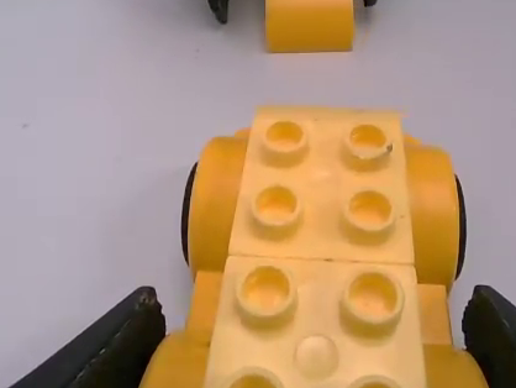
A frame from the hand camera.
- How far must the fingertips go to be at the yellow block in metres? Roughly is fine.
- That's about 0.11 m.
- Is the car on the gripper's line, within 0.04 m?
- Yes
